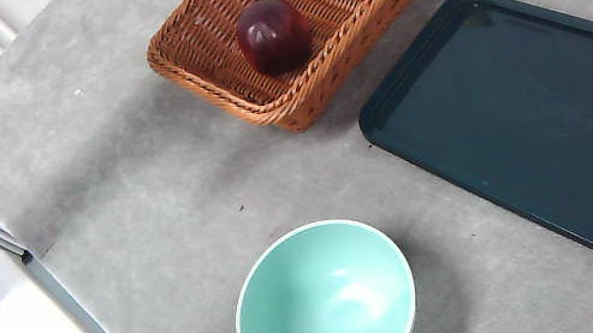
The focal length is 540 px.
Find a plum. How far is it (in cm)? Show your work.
Pixel: (272, 33)
Endpoints: (242, 52), (303, 21)
Apparent size = sqrt((303 - 242)^2 + (52 - 21)^2) = 68 px
Real size ≈ 6.1 cm
Depth = focal length * real size / apparent size = 540 * 6.1 / 68 = 48.4 cm
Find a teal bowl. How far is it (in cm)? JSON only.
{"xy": [327, 308], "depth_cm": 39.0}
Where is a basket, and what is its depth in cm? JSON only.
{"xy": [330, 46], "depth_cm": 42.2}
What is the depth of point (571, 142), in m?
0.381
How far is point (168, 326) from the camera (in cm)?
44.2
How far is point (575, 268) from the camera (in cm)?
34.8
